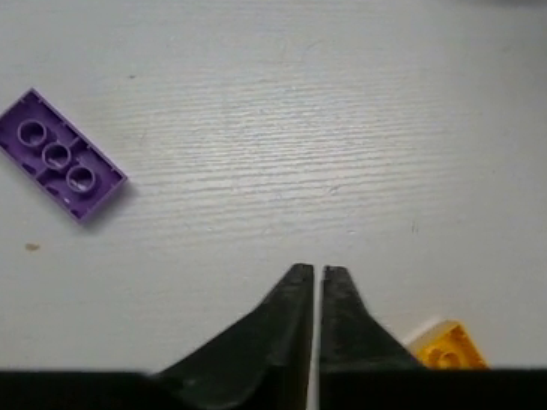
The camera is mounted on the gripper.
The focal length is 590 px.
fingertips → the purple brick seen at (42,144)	19.6 cm.
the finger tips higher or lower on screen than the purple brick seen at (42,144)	Lower.
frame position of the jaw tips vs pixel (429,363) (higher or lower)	Higher.
